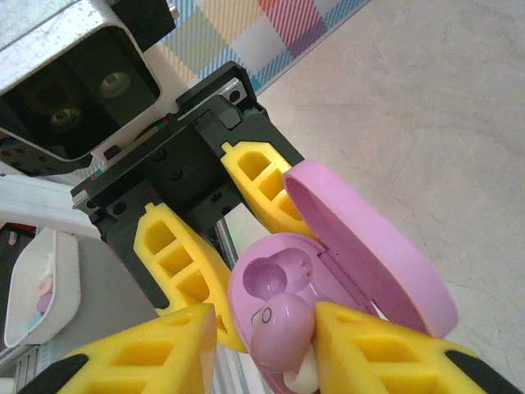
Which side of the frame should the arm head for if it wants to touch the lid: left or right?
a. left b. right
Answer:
b. right
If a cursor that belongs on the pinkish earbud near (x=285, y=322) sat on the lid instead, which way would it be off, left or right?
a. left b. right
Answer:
b. right
